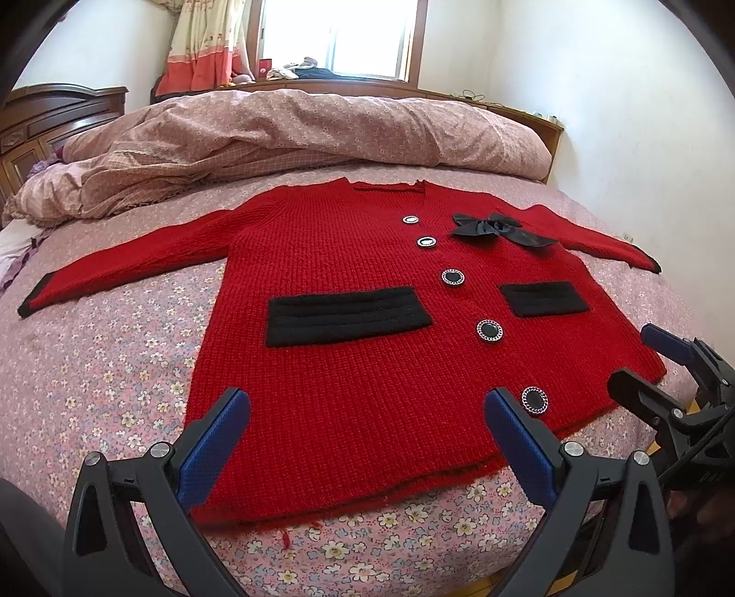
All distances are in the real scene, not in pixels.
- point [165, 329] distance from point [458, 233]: 33 cm
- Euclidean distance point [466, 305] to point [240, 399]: 19 cm
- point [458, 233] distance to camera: 33 cm
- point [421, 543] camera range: 10 cm
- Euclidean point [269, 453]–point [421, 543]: 9 cm
